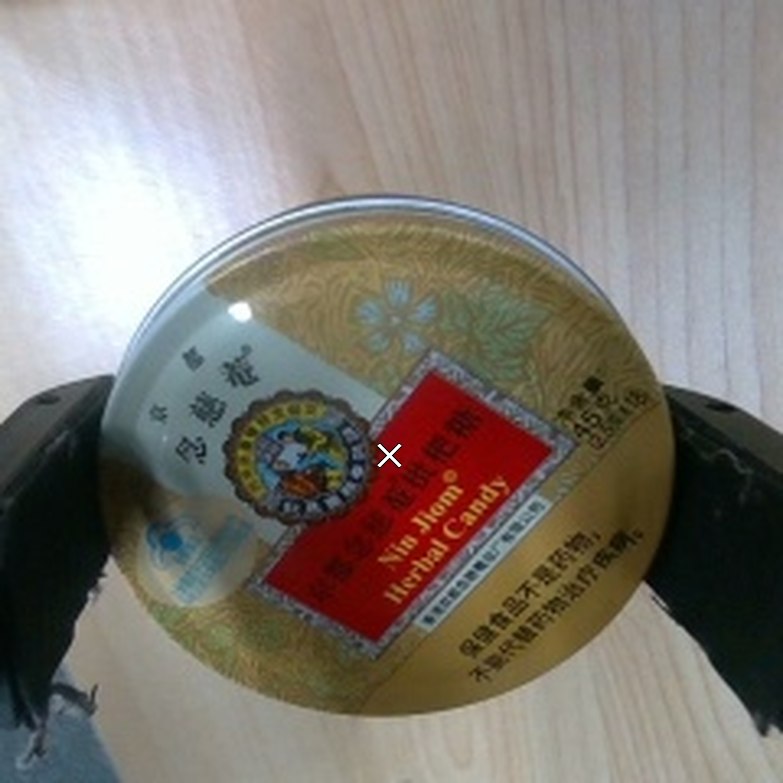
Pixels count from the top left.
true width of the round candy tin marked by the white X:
66 mm.
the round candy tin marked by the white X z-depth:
80 mm.
